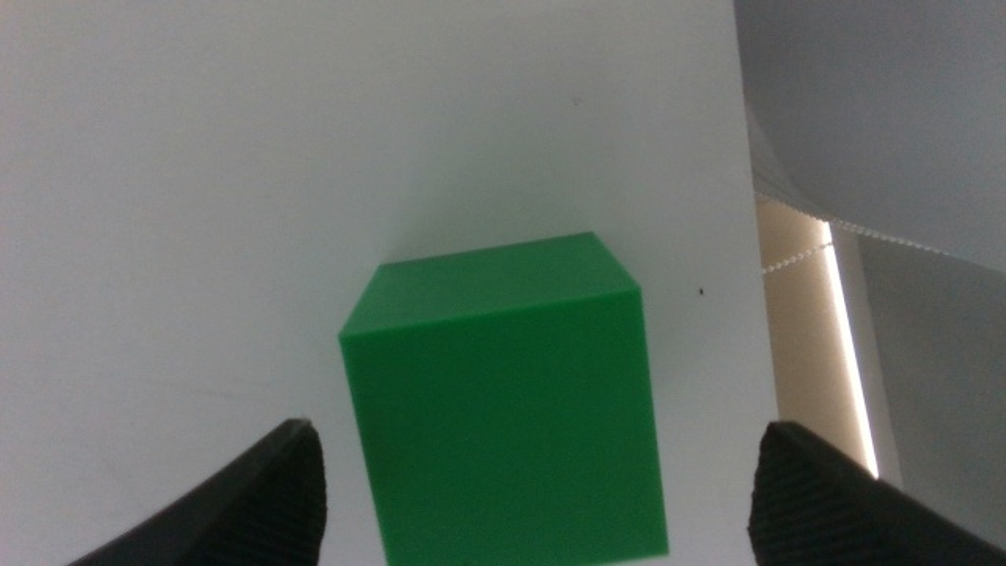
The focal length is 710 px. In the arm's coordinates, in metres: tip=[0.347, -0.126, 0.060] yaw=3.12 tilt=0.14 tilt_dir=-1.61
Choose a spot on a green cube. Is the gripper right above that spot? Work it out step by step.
Green cube: at (502, 400)
Going straight down, the gripper lands at: (541, 463)
Error right in the picture ≈ -0.006 m
Error up in the picture ≈ 0.012 m
Picture right, in the arm's axes = (cos(yaw), sin(yaw)) = (cos(3.12), sin(3.12)) = (-1.000, 0.022)
Picture up, in the arm's axes = (-sin(yaw), cos(yaw)) = (-0.022, -1.000)
Move = error right * picture right + error up * picture up = -0.006 * (-1.000, 0.022) + 0.012 * (-0.022, -1.000) = (0.006, -0.012) m
Target = tip + move = (0.347, -0.126) + (0.006, -0.012) = (0.353, -0.138) m
Distance to move = sqrt(0.006^2 + (-0.012)^2) = 0.013 m
Lined up (within 0.02 m)? 0.013 < 0.02, so yes
